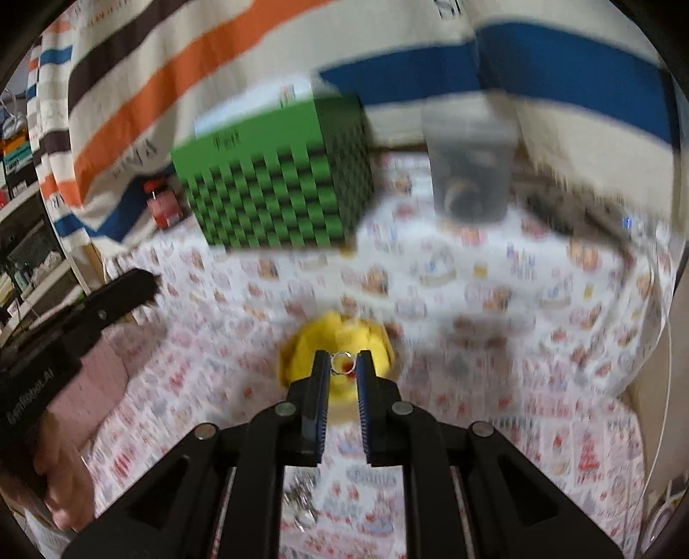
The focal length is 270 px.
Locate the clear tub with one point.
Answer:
(470, 172)

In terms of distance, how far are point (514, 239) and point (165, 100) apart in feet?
1.50

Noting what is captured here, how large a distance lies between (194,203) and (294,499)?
12.35 inches

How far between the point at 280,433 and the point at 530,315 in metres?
0.28

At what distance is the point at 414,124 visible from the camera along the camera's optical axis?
0.24 m

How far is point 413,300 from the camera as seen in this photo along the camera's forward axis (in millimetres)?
273

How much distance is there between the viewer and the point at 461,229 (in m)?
0.22

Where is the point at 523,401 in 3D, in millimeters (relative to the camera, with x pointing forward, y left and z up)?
(206, -185, -115)

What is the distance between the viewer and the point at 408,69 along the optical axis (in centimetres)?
19.2

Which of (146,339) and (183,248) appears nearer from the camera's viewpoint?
(183,248)

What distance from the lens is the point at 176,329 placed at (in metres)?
0.40

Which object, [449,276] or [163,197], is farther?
[163,197]

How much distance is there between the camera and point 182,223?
0.40 metres

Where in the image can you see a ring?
(342, 362)

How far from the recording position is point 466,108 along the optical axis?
205 mm

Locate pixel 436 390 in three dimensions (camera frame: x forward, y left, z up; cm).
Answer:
(25.0, -9.8, -10.5)

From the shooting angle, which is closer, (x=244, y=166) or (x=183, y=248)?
(x=244, y=166)

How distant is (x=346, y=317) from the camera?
0.988ft
